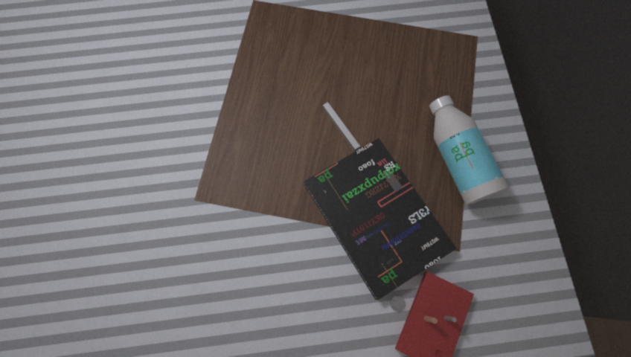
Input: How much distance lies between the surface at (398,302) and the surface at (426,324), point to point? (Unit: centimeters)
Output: 4.1
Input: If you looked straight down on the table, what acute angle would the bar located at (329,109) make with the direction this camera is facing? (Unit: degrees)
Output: 33
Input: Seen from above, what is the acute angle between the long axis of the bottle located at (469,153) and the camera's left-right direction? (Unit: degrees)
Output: 70
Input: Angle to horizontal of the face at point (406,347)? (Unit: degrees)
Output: 0
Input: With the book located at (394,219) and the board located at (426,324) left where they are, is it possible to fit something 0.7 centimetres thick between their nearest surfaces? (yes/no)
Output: no
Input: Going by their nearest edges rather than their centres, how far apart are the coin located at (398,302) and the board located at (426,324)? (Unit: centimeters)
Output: 0.7
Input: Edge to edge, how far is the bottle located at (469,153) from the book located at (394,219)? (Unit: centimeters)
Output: 4.3
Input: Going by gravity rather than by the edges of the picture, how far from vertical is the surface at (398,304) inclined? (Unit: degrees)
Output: 90
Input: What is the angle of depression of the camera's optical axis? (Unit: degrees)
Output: 74
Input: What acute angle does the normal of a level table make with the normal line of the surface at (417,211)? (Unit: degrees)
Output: 0
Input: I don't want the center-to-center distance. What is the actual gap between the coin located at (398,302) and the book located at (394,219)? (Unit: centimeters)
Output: 0.9
